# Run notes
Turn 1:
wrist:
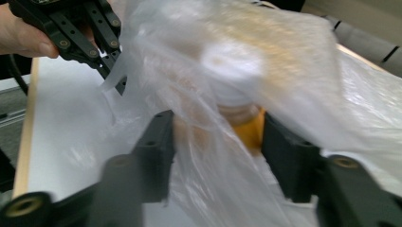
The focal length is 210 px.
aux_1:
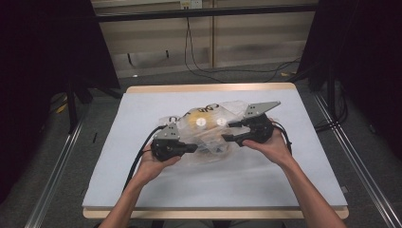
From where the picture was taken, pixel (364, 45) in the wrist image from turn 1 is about 1.62m away.
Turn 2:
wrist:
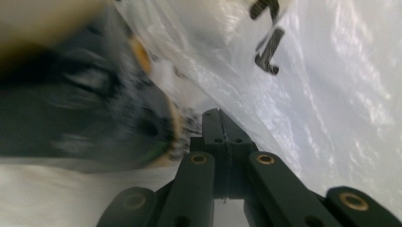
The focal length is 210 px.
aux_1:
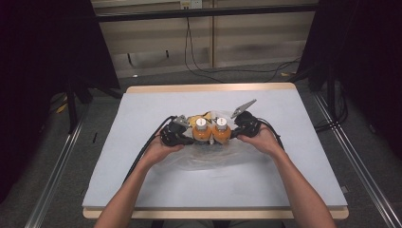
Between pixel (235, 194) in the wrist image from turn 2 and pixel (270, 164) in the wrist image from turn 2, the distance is 0.02m.
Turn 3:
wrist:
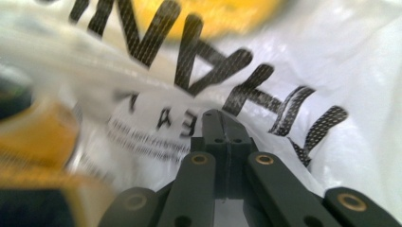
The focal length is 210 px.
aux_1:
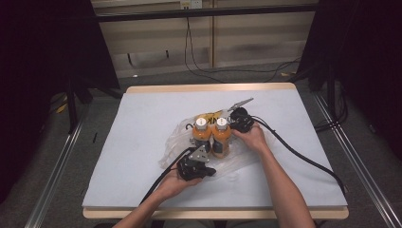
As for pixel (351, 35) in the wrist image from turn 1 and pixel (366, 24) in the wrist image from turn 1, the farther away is pixel (351, 35) in the wrist image from turn 1.
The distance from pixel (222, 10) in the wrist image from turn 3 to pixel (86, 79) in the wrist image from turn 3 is 0.09m.
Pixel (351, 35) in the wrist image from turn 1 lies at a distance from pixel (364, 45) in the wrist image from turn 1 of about 0.17m.
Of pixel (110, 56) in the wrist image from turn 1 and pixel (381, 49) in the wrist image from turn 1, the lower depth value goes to pixel (110, 56) in the wrist image from turn 1.
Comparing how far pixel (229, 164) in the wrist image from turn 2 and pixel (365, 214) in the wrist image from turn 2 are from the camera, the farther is pixel (229, 164) in the wrist image from turn 2.
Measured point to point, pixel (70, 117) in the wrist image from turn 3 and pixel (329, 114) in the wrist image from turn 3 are 0.17m apart.
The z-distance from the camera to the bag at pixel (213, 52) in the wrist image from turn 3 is 0.13m.
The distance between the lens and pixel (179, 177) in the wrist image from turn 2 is 0.06m.
